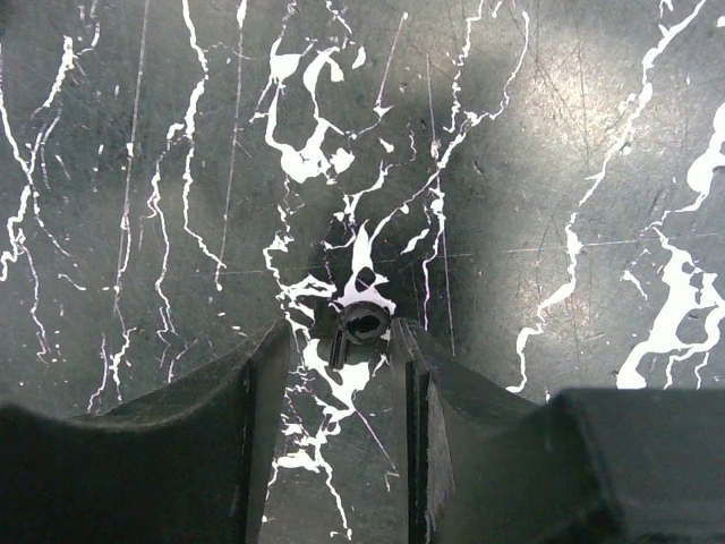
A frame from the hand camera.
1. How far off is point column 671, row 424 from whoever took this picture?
Approx. 3cm.
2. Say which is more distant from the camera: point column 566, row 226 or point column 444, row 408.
Point column 566, row 226.
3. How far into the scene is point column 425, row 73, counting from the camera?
Approx. 13cm.
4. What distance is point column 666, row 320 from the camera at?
Approx. 14cm.
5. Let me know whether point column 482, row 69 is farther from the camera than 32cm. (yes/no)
No.
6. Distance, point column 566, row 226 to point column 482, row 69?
Approx. 5cm.
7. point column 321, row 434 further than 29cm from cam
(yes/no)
No.
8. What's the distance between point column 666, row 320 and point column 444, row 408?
Approx. 11cm.
